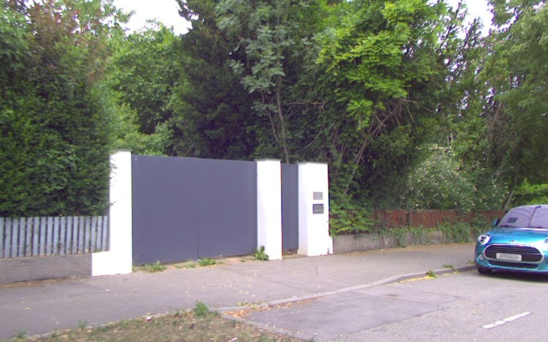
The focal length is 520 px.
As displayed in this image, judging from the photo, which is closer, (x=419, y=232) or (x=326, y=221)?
(x=326, y=221)

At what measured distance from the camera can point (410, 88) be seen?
42.4 ft

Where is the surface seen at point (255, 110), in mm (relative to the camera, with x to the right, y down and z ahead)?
(-541, -1634, 14760)

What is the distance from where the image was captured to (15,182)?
23.9 feet

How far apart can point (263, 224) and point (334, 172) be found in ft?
9.94

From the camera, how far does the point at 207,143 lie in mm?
15454

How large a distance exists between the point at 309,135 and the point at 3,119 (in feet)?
27.6

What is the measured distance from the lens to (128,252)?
8751mm

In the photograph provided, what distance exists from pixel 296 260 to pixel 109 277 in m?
4.35

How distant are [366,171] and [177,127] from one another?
7159mm

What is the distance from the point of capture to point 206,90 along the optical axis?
14795 millimetres

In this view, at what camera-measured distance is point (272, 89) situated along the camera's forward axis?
14198 mm

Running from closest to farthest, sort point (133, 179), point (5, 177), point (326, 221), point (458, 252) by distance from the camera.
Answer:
point (5, 177)
point (133, 179)
point (326, 221)
point (458, 252)

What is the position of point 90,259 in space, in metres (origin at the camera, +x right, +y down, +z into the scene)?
(-3.00, 1.39, 8.20)

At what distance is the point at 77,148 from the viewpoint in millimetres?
7896

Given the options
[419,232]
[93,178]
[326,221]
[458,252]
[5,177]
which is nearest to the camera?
[5,177]

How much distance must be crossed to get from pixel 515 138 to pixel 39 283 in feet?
55.5

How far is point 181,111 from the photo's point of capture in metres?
14.8

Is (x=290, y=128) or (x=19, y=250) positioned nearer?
(x=19, y=250)

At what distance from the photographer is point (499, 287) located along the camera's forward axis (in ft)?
31.1

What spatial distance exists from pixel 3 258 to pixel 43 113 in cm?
214

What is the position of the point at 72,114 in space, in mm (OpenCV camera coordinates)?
(-3110, -846, 7808)

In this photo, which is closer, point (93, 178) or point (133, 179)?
point (93, 178)
